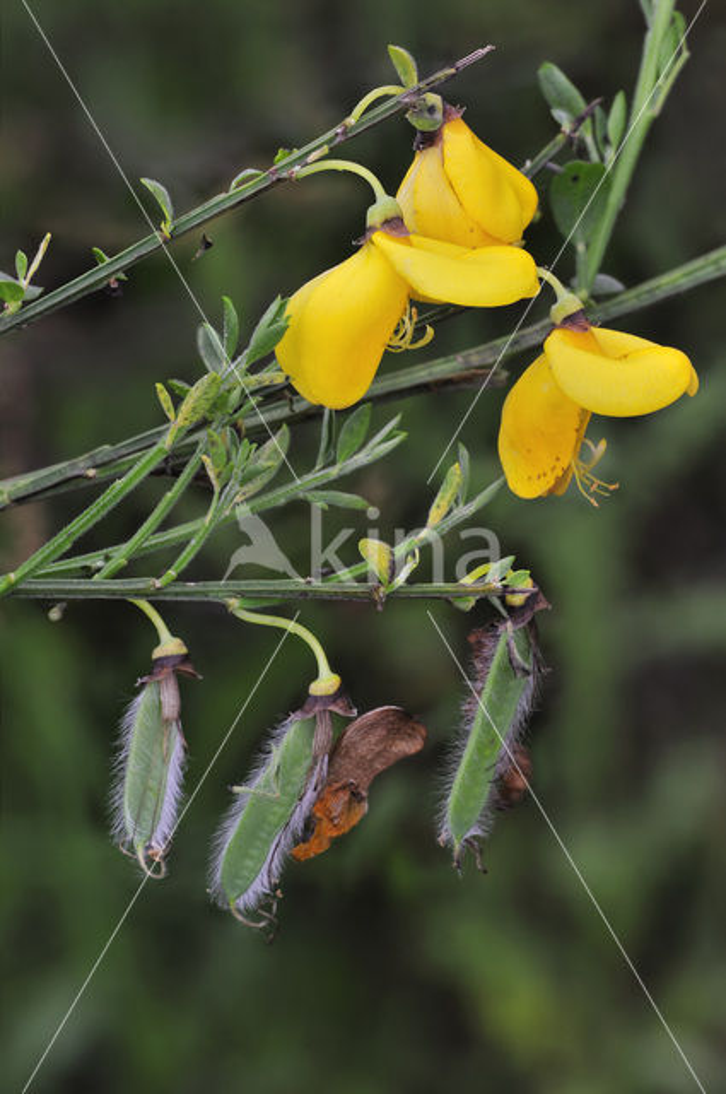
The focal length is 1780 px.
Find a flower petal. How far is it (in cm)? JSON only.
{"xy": [342, 329], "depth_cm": 18.9}
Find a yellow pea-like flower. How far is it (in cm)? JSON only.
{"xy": [381, 305], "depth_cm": 19.0}
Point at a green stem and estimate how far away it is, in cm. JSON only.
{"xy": [250, 592], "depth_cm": 19.2}
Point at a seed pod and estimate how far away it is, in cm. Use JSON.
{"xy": [494, 732], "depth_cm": 21.0}
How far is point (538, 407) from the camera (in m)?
0.196
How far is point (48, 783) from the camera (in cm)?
31.2
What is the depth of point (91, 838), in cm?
31.3
